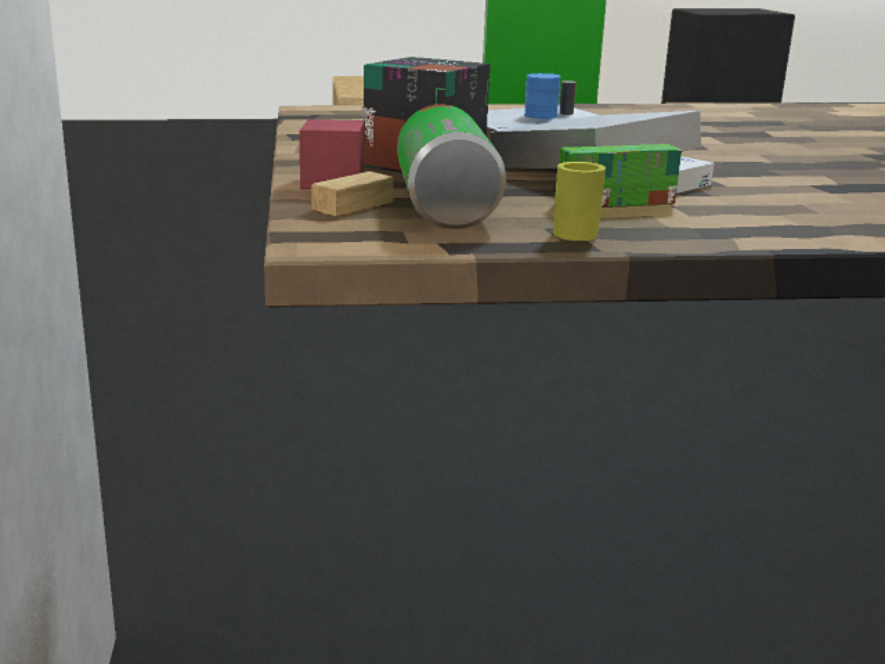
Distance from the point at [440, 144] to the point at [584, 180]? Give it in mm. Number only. 96
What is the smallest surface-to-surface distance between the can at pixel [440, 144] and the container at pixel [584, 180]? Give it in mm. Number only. 33
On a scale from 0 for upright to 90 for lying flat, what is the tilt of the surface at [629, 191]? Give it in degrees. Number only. 0
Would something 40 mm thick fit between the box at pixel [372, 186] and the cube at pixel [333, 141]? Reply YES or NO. NO.
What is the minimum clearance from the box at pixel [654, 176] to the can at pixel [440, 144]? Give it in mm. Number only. 52
